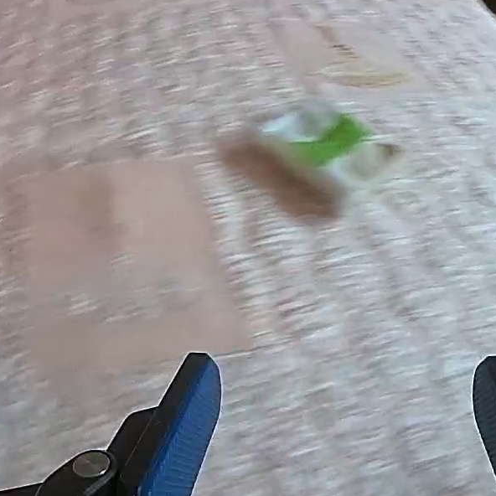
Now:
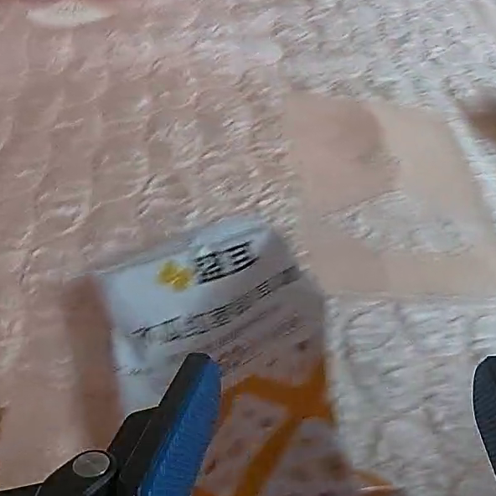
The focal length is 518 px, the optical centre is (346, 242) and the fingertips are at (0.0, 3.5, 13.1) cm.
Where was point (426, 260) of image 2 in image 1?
[141, 326]
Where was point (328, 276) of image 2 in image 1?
[41, 359]
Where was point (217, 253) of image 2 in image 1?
out of view
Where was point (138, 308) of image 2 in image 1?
out of view
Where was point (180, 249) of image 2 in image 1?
out of view
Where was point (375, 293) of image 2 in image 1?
[83, 371]
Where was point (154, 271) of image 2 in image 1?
out of view
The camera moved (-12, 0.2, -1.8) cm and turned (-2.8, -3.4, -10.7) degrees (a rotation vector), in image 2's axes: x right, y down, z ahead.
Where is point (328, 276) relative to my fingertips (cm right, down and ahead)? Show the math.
In image 1: (41, 359)
Lens distortion: too large to triangulate
Estimated depth: about 22.3 cm
Right of the camera = (x - centre x) * depth / focal length = (328 - 346) * 22.3 / 518 = -0.8 cm
Down from the camera = (y - centre y) * depth / focal length = (276 - 242) * 22.3 / 518 = 1.5 cm
From the fingertips = (right, down, depth) - fingertips = (-0.8, 1.5, 22.3) - (0.0, 3.5, 13.1) = (-0.8, -2.0, 9.2) cm
Is that point where the fingertips would close? no
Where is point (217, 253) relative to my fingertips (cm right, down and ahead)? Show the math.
In image 1: out of view, so can't triangulate
Estimated depth: about 19.4 cm
Right of the camera = (x - centre x) * depth / focal length = (217 - 346) * 19.4 / 518 = -4.8 cm
Down from the camera = (y - centre y) * depth / focal length = (253 - 242) * 19.4 / 518 = 0.4 cm
From the fingertips = (right, down, depth) - fingertips = (-4.8, 0.4, 19.4) - (0.0, 3.5, 13.1) = (-4.8, -3.1, 6.3) cm
Is that point where the fingertips would close? no
